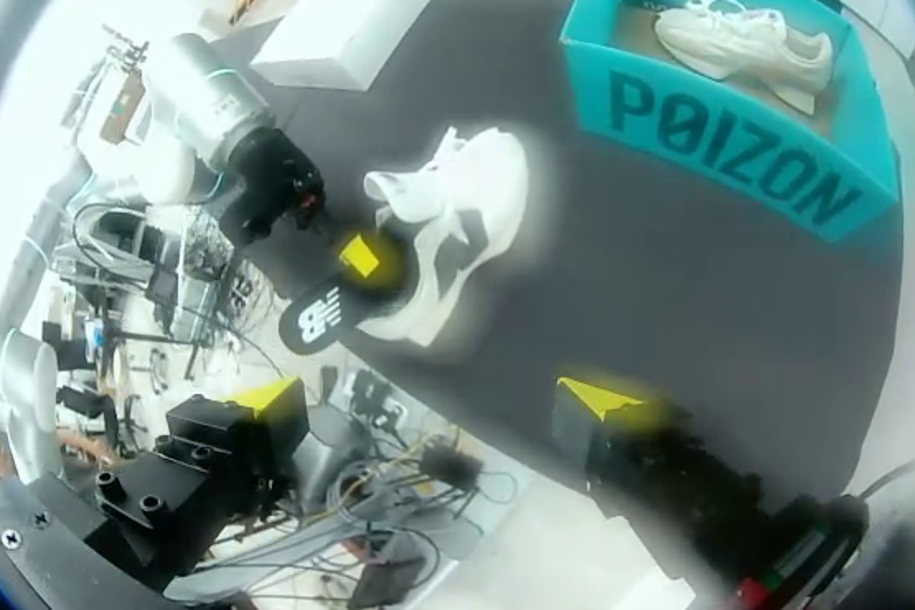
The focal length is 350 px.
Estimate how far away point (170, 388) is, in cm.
210.4
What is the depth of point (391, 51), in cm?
59.1
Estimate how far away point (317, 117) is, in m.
0.641
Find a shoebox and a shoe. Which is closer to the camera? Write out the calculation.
Shoebox: at (333, 43), depth ≈ 52.5 cm
Shoe: at (462, 203), depth ≈ 36.7 cm
Compare the depths: 36.7 < 52.5
Closer to the camera: shoe
